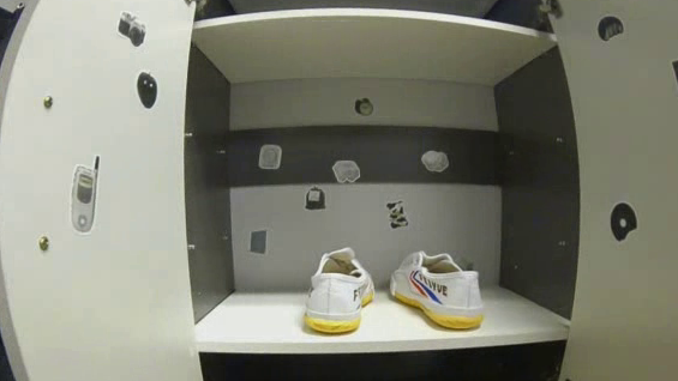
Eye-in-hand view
1. Where in the image can you see the shoe cabinet?
(370, 40)
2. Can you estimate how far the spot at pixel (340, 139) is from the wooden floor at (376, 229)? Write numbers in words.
not in this picture
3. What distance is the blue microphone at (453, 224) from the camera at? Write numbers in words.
blue microphone not found
4. For the spot at pixel (343, 175) and the spot at pixel (189, 216), whose distance to the camera is larger?
the spot at pixel (343, 175)
5. please estimate depth for the spot at pixel (355, 194)
Write numbers in words.
twenty-seven inches
